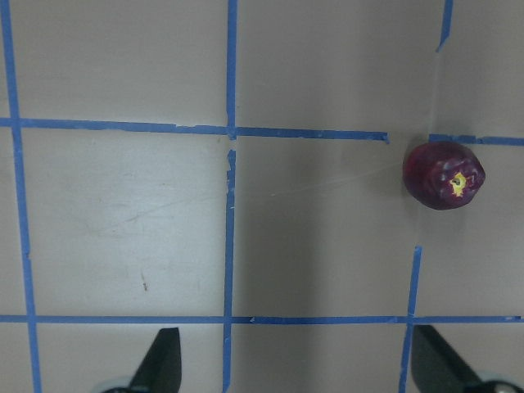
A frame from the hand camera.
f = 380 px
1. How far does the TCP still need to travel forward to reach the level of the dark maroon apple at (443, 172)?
9.5 in.
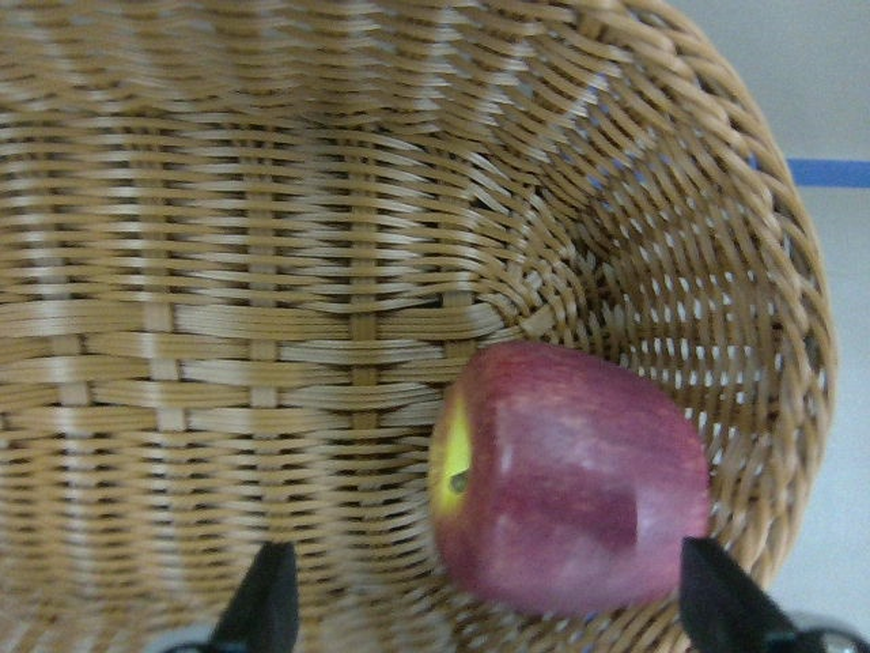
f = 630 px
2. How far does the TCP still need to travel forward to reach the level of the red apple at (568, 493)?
0.4 in.
